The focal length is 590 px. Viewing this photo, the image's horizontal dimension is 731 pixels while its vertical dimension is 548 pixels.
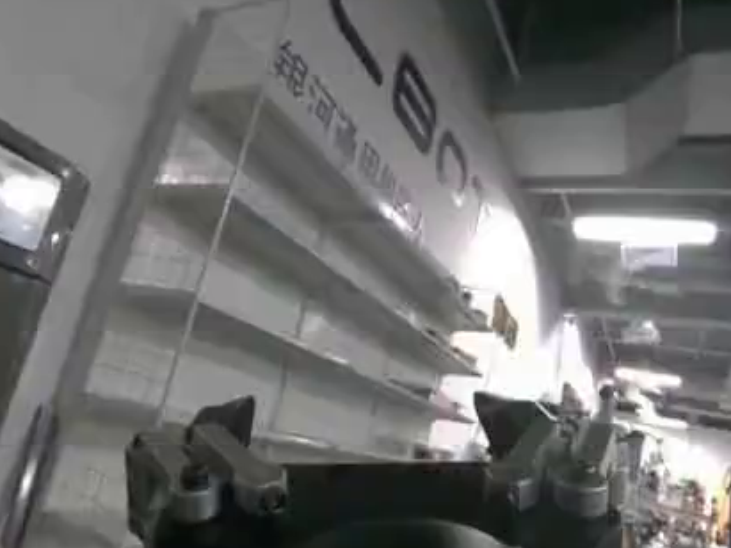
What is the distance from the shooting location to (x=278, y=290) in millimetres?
2338

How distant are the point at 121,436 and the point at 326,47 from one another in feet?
5.669

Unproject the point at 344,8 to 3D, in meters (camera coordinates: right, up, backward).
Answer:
(-0.096, 1.166, -2.573)

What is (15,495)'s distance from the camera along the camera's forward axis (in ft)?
4.627

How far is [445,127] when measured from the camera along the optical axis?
3.664 metres

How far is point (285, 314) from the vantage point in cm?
240.3

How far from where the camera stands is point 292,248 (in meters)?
2.015

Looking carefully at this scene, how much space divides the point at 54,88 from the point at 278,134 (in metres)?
0.677

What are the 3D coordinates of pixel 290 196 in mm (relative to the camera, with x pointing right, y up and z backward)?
(-296, 304, -2311)

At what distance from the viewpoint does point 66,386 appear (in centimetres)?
149.8

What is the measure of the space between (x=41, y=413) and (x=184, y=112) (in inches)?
36.49

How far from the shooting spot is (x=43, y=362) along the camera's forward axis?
1.468 m

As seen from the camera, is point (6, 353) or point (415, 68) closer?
point (6, 353)

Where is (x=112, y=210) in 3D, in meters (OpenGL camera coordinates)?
(-0.710, 0.177, -1.623)

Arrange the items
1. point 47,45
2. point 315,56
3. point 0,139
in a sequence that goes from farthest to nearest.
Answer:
point 315,56 → point 47,45 → point 0,139

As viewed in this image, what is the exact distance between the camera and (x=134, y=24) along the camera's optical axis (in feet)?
5.376

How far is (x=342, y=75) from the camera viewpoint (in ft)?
8.538

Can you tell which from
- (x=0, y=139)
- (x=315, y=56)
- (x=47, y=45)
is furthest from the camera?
(x=315, y=56)

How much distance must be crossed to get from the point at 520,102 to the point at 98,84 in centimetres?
332.6

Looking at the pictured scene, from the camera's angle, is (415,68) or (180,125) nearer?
(180,125)

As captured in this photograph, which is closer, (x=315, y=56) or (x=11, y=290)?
(x=11, y=290)

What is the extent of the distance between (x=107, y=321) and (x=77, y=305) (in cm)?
9.2

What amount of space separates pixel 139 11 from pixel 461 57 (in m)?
2.581
